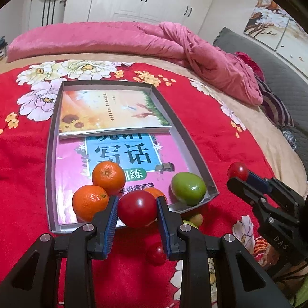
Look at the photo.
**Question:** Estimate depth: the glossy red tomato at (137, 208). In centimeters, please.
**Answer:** 10.2 centimeters

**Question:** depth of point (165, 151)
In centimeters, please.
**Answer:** 25.8 centimeters

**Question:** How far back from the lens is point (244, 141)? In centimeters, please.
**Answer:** 37.7 centimeters

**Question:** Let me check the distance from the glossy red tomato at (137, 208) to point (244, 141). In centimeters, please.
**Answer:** 40.3 centimeters

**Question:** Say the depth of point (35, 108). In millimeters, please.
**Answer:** 206 millimeters

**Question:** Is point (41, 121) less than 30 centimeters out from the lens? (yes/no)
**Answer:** yes

